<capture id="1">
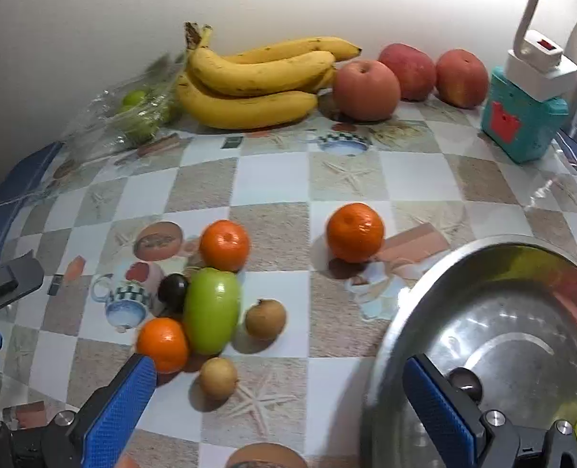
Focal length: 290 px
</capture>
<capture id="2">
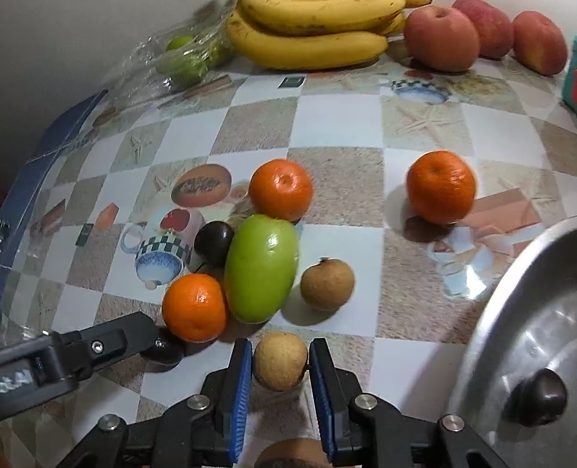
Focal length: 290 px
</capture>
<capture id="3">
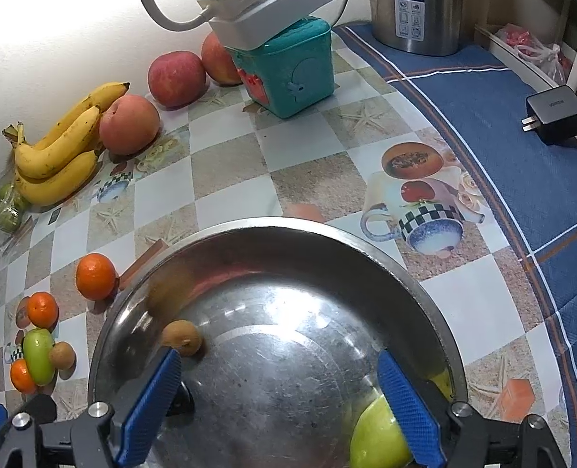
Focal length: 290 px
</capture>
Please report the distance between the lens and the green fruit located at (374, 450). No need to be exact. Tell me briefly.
Approximately 11 centimeters.
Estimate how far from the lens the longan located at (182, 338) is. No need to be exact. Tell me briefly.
Roughly 17 centimeters from the viewpoint.
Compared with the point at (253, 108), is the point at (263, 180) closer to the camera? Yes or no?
Yes.
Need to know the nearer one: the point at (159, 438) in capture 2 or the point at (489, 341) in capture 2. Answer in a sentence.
The nearer one is the point at (159, 438) in capture 2.
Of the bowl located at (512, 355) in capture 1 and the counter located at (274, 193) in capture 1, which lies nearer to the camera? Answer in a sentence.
That's the bowl.
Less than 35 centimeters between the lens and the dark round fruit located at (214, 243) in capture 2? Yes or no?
Yes.
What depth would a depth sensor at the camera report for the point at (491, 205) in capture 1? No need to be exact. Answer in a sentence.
I'd estimate 21 centimeters.
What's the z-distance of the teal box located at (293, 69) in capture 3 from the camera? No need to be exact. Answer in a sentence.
I'd estimate 23 centimeters.
